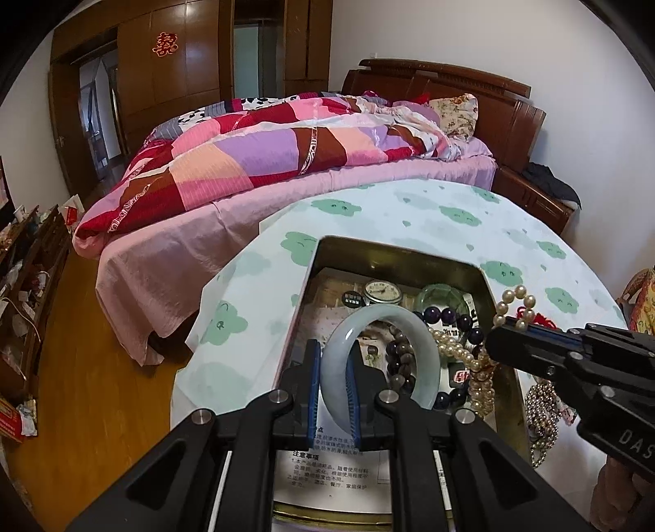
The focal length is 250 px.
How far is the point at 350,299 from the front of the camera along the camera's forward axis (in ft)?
0.704

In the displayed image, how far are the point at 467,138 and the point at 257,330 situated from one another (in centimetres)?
159.8

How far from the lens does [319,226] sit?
0.287 m

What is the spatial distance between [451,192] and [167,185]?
2.277ft

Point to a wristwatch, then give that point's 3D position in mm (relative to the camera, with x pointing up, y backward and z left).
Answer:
(382, 291), at (-8, -205, -44)

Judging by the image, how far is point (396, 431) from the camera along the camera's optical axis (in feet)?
0.204

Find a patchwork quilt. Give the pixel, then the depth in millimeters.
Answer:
[286,151], 697 millimeters

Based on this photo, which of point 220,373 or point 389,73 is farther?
point 389,73

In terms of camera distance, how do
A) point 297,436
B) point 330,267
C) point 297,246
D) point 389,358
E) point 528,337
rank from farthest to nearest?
point 297,246
point 330,267
point 389,358
point 528,337
point 297,436

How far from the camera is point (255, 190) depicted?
67.0 centimetres

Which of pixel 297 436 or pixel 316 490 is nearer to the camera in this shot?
pixel 297 436

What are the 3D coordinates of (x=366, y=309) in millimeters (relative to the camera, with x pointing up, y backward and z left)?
(-14, -122, -18)

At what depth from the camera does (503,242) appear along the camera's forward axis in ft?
0.985

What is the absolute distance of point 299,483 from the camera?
0.106 m

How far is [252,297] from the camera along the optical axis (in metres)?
0.209

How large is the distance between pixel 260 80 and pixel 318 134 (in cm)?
329.0

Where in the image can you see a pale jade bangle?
(409, 327)

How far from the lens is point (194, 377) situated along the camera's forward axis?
16.2 centimetres

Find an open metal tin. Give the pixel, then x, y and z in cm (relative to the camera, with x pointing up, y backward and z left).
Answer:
(392, 255), at (2.3, -20.9, -5.3)

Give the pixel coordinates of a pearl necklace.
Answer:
(513, 296)

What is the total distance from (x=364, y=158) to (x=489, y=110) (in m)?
1.137

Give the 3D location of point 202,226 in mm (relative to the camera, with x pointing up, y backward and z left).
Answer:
(147, -599, 340)
